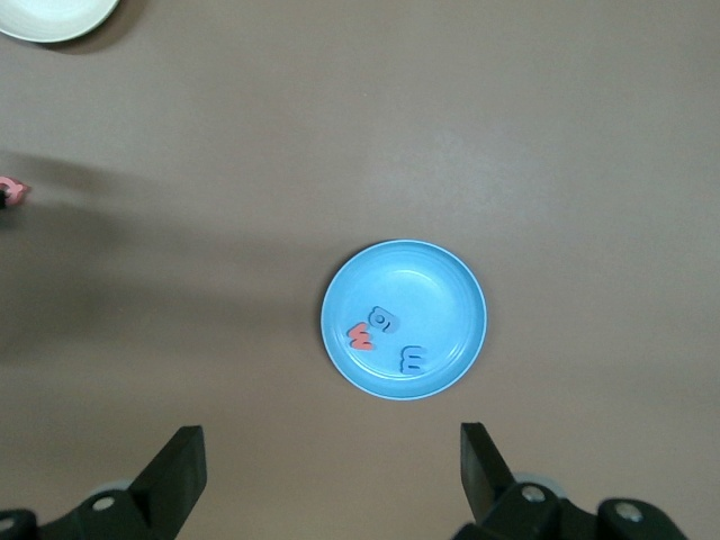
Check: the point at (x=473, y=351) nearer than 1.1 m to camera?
Yep

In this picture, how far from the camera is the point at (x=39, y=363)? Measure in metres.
0.547 m

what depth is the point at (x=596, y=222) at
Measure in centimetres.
52.9 cm

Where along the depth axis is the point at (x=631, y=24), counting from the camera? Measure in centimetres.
49.8 cm

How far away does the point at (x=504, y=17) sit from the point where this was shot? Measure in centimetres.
49.5 cm

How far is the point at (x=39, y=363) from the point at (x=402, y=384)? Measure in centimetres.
46.0 cm

